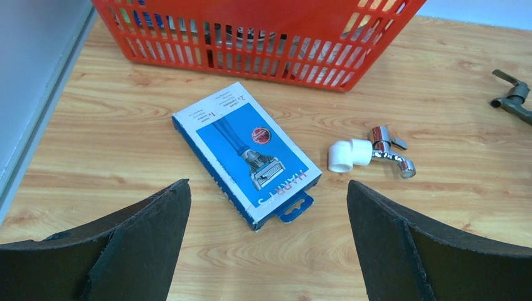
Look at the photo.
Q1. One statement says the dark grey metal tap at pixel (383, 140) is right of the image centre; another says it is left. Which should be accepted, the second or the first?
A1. the first

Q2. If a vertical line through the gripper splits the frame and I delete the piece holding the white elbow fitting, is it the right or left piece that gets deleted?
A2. right

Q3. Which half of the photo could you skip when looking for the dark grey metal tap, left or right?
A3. left

